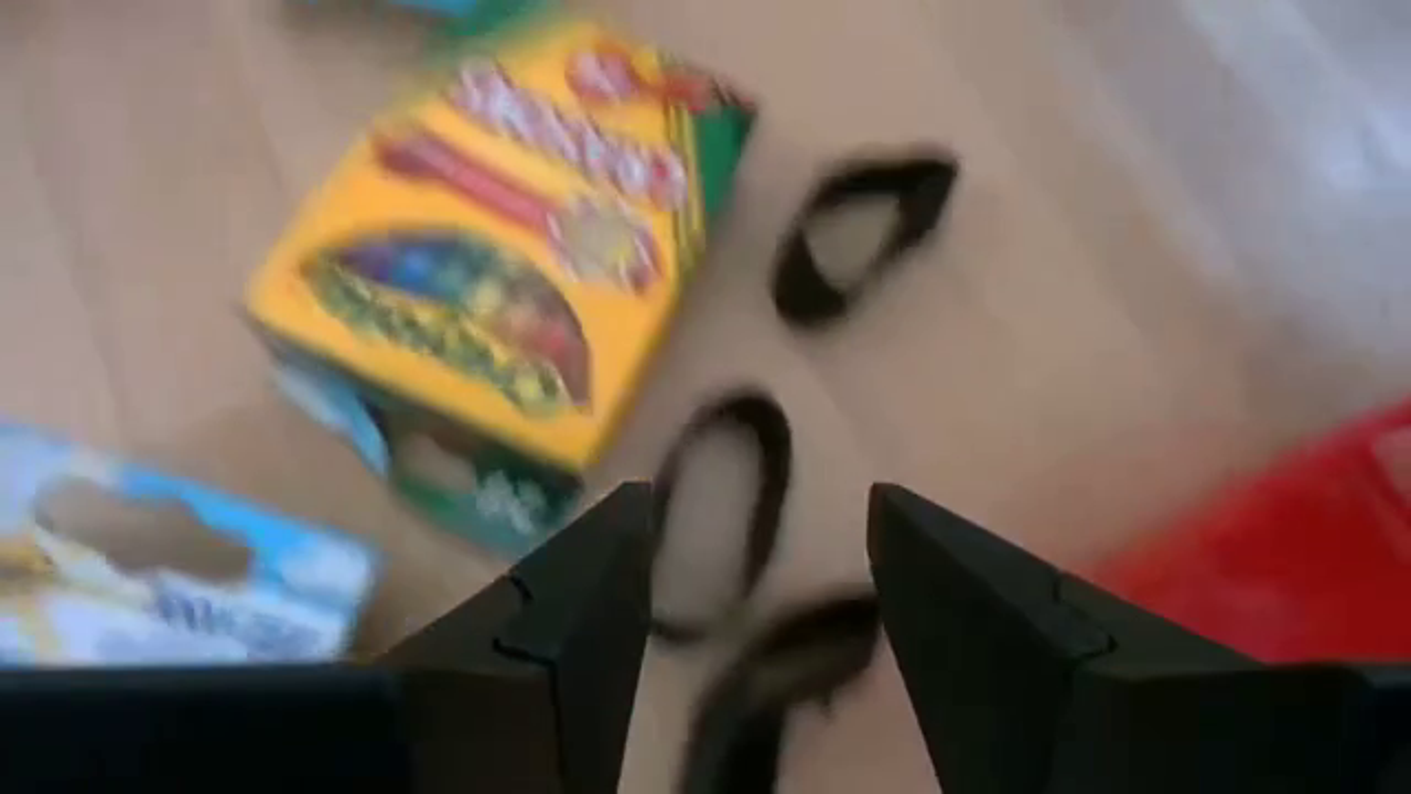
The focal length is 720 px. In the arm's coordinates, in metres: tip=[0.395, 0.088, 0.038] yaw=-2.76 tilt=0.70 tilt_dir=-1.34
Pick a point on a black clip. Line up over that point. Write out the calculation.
Black clip: pixel (728, 508)
Spot straight below the gripper: (716, 555)
Offset right in the picture ≈ 0.003 m
Offset up in the picture ≈ 0.011 m
Picture right, in the arm's axes = (cos(yaw), sin(yaw)) = (cos(-2.76), sin(-2.76)) = (-0.928, -0.372)
Picture up, in the arm's axes = (-sin(yaw), cos(yaw)) = (0.372, -0.928)
Move = offset right × picture right + offset up × picture up = 0.003 × (-0.928, -0.372) + 0.011 × (0.372, -0.928) = (0.001, -0.011) m
New position = tip + move = (0.395, 0.088) + (0.001, -0.011) = (0.396, 0.077) m
Distance to move = √(0.001² + (-0.011)²) = 0.011 m
Lined up to begin with (within 0.02 m)? 0.011 < 0.02, so yes
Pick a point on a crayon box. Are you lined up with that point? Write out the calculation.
Crayon box: pixel (497, 263)
Spot straight below the gripper: (716, 555)
Offset right in the picture ≈ -0.049 m
Offset up in the picture ≈ 0.053 m
Picture right, in the arm's axes = (cos(yaw), sin(yaw)) = (cos(-2.76), sin(-2.76)) = (-0.928, -0.372)
Picture up, in the arm's axes = (-sin(yaw), cos(yaw)) = (0.372, -0.928)
Move = offset right × picture right + offset up × picture up = -0.049 × (-0.928, -0.372) + 0.053 × (0.372, -0.928) = (0.065, -0.031) m
New position = tip + move = (0.395, 0.088) + (0.065, -0.031) = (0.460, 0.057) m
Distance to move = √(0.065² + (-0.031)²) = 0.072 m
Lined up (within 0.02 m)? 0.072 ≥ 0.02, so no
